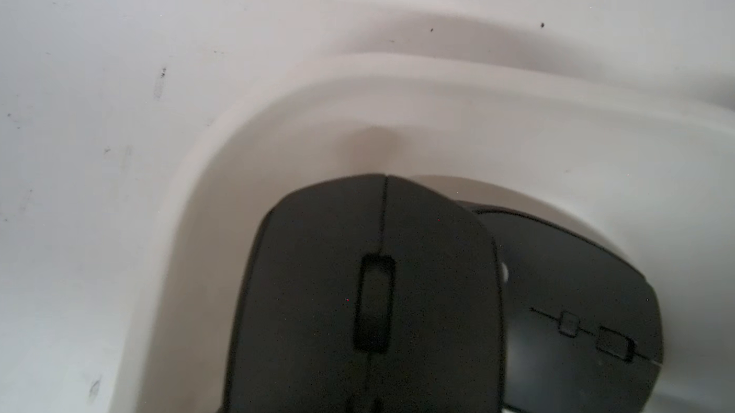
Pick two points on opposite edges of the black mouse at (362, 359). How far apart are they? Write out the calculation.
True span ≈ 5.3 cm
Edges: (230, 351), (504, 369)
Span in the image = √((504 - 230)² + (369 - 351)²) = 275 px
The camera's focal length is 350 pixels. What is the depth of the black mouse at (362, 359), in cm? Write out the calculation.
Distance = focal length × true span / span in the image = 350 × 5.3 / 275 = 6.7 cm
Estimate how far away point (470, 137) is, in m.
0.101
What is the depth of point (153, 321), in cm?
7.3
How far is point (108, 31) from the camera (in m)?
0.159
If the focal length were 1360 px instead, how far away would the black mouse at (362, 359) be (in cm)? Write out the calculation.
Distance = focal length × true span / span in the image = 1360 × 5.3 / 275 = 26.2 cm
